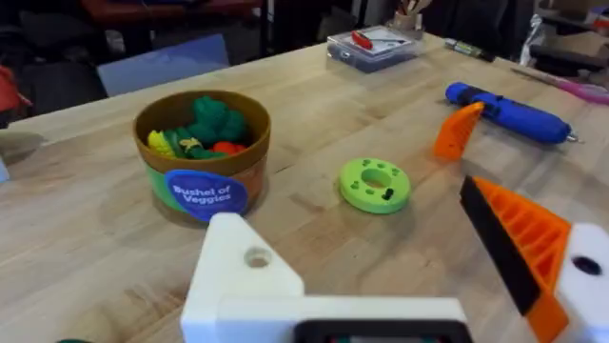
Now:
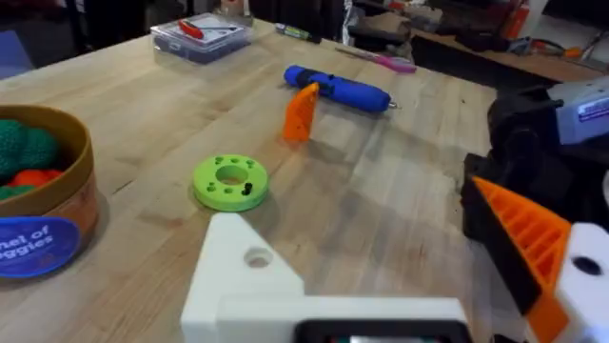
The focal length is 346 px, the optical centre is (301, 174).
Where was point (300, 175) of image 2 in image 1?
[443, 193]
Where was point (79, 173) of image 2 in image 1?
[258, 151]
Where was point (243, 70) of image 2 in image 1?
[403, 82]
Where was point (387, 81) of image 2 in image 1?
[571, 110]
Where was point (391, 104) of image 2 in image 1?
[570, 137]
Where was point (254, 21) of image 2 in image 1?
[424, 35]
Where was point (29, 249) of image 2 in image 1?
[215, 200]
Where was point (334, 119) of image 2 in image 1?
[494, 143]
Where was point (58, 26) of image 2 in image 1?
[251, 31]
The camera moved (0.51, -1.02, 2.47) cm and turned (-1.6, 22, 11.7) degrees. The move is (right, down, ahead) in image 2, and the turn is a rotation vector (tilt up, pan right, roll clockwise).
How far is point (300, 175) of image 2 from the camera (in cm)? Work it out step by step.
Match in image 1: (443, 193)
Lens distortion: small
Without the rotation = (443, 193) rotated by (1.6, -22, -11.7) degrees = (304, 168)
Disparity in y = 168 − 175 = -7 px, too small to triangulate
Depth by eye ≈ 46.4 cm
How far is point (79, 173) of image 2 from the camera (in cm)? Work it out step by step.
Match in image 1: (258, 151)
Lens distortion: small
Without the rotation = (258, 151) rotated by (1.6, -22, -11.7) degrees = (104, 163)
Disparity in x = 104 − 79 = 25 px
Pixels from centre = 104 − 301 = -197 px
Depth = (focal length × move right − pixels from centre × move ahead) / disparity = (346 × 0.51 − (-197) × 2.47) / 25 = (176.46 − (-486.59)) / 25 = 663.05 / 25 = 26.5 cm
